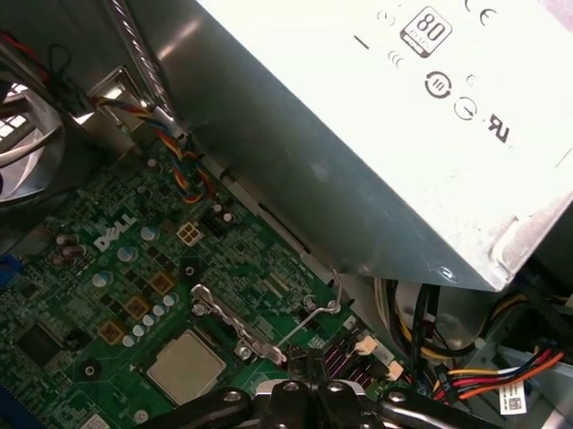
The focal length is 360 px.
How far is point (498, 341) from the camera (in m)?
0.23
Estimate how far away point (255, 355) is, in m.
0.20
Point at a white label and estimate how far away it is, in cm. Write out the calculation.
Pixel: (512, 395)
Endpoints: (499, 400), (524, 397)
Size in pixels = sqrt((524 - 499)^2 + (400 - 397)^2) = 25 px
Actual size ≈ 1.3 cm
Distance = focal length * actual size / size in pixels = 360 * 1.3 / 25 = 18.7 cm
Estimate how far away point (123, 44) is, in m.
0.16
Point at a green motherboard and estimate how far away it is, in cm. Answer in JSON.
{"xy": [106, 348], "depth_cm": 19.7}
